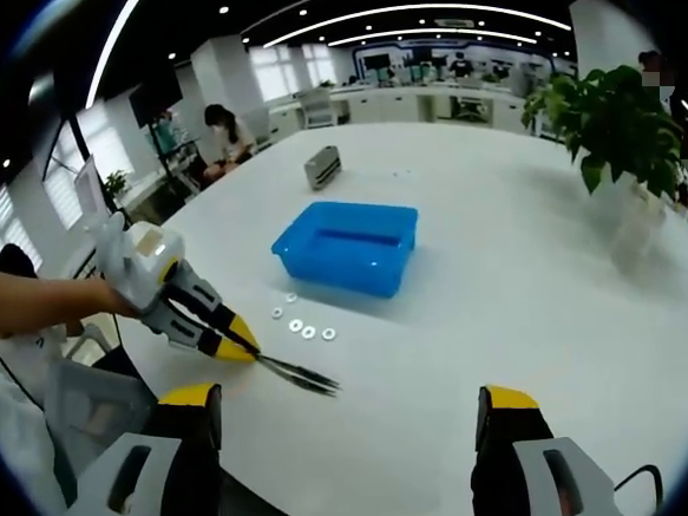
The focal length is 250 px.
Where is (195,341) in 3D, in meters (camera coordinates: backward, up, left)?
(-0.206, -0.081, 0.148)

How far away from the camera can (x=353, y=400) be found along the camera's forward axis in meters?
0.202

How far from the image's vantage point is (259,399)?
0.215 metres

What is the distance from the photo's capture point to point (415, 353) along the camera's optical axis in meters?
0.225

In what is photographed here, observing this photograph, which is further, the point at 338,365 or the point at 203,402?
the point at 338,365

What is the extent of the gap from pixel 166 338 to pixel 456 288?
0.412 metres

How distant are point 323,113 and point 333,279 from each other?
288.6 cm

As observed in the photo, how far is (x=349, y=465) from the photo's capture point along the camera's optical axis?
15.5cm

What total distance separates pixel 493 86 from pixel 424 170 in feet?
14.445

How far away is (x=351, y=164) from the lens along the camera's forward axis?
2.044 feet

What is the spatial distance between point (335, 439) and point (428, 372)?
10.6cm

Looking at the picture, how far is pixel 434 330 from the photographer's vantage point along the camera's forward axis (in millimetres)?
240

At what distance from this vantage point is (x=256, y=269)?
37.3cm

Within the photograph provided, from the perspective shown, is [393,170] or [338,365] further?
[393,170]

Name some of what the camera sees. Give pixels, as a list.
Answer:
- green leafy potted plant (609, 113)

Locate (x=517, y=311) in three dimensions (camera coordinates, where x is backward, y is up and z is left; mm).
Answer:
(-228, -58, -195)

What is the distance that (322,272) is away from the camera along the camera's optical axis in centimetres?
30.2

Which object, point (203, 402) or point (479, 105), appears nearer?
point (203, 402)
